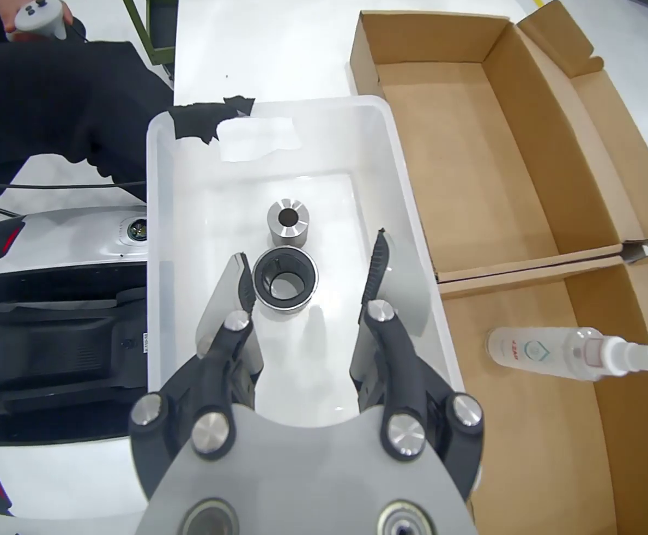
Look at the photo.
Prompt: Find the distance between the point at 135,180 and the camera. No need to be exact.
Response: 40 centimeters or so.

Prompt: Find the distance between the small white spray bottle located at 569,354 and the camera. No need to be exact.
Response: 18 centimeters or so.

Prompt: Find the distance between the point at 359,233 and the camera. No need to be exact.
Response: 29 centimeters or so.

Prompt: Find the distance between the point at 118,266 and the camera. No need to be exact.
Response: 47 centimeters or so.

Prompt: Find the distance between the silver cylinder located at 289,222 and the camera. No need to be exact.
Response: 23 centimeters or so.

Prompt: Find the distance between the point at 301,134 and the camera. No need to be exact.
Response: 23 centimeters or so.

